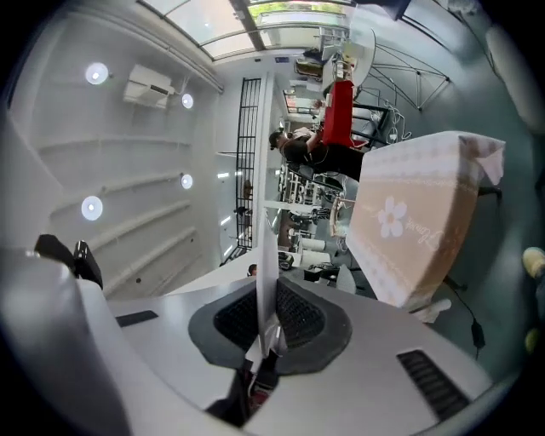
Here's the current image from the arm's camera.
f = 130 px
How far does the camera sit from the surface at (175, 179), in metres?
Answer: 4.772 metres
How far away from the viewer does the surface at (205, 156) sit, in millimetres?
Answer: 5265 millimetres
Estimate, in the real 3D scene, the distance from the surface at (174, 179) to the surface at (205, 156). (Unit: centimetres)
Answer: 174.4 centimetres
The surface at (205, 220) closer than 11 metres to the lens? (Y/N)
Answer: Y
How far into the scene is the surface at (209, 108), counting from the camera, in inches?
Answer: 172.6 inches
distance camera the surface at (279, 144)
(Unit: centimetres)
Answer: 146.3 centimetres
